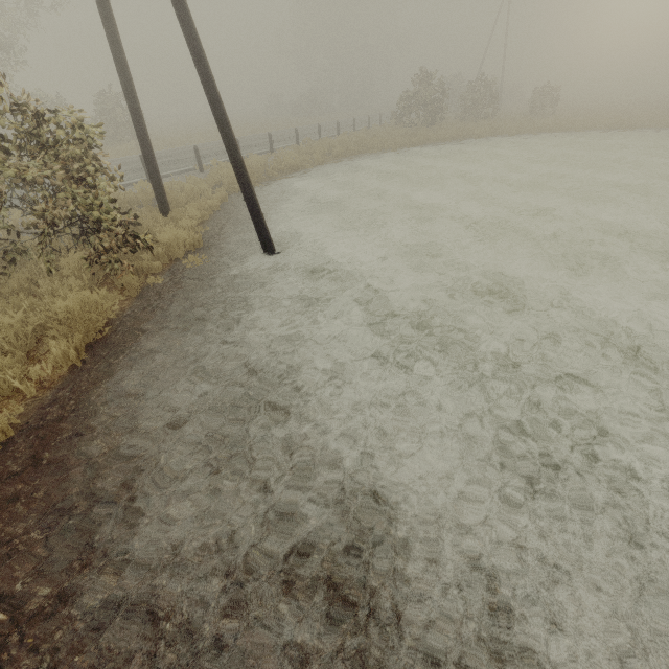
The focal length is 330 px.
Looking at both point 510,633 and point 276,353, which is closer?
point 510,633

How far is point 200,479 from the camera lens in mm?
3197

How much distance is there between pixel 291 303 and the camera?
5844mm

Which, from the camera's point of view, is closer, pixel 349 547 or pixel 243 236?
pixel 349 547

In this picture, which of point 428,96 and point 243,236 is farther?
point 428,96

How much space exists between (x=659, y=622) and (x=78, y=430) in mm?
5301

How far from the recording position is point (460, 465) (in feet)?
10.8

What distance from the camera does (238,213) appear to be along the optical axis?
10.2 meters

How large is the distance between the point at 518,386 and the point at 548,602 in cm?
229

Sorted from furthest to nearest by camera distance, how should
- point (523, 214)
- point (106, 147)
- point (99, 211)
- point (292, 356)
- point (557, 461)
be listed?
point (106, 147) > point (523, 214) > point (99, 211) > point (292, 356) > point (557, 461)

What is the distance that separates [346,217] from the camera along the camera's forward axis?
32.0ft

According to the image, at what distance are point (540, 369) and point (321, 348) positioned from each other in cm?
294

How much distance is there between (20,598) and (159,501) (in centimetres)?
101

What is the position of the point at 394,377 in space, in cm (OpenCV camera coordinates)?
(77, 56, 430)

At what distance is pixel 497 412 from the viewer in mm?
3814

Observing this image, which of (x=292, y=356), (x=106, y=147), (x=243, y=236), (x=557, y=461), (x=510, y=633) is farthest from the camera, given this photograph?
(x=106, y=147)

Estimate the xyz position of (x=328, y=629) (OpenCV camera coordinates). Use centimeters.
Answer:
(-4, 201, 228)

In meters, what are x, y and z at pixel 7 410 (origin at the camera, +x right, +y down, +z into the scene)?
(-3.83, 0.89, 3.92)

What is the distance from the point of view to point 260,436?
359cm

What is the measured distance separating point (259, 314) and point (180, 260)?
10.1ft

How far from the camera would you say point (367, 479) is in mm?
3170
